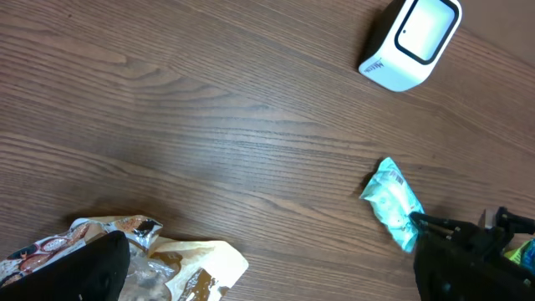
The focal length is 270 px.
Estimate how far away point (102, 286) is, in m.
0.08
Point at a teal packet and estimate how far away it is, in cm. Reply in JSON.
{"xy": [387, 192], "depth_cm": 39.9}
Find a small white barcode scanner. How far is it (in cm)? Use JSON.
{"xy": [416, 23], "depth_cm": 36.3}
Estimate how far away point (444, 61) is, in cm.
47.6
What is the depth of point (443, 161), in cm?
47.2
